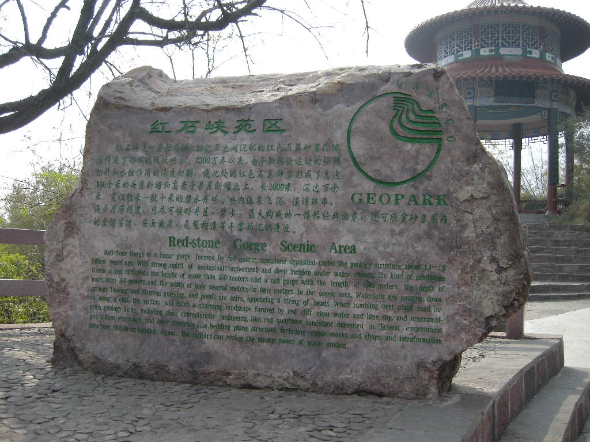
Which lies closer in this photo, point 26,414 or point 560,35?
point 26,414

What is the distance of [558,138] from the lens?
44.3 ft

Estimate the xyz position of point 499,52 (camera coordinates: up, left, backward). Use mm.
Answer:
(4161, -5057, -13023)

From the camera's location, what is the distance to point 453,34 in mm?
13703

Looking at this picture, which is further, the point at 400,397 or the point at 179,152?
the point at 179,152

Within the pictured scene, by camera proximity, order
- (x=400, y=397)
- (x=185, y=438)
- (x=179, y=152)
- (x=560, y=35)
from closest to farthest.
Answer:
1. (x=185, y=438)
2. (x=400, y=397)
3. (x=179, y=152)
4. (x=560, y=35)

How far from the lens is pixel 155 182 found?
10.6 feet

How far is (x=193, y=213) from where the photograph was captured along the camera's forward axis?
3137mm

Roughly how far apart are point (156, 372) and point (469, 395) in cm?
174

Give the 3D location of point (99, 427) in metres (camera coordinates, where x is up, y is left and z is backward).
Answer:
(-0.90, 0.85, -2.30)

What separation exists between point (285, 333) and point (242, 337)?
0.84 feet

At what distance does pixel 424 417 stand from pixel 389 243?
0.89m

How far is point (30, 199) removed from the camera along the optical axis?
31.2 feet

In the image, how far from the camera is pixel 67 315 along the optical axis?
3248 mm

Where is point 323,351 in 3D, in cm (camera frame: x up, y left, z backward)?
(-70, -15, -284)

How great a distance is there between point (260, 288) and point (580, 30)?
46.2 feet

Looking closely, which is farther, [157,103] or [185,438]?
[157,103]

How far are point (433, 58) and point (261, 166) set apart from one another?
1305 cm

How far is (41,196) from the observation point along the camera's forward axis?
24.4 ft

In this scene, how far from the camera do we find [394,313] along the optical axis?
2.76 metres

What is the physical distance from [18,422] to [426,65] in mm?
2714

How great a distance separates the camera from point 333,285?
2.86 m

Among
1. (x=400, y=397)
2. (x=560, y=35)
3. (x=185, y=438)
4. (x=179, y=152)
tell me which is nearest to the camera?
(x=185, y=438)
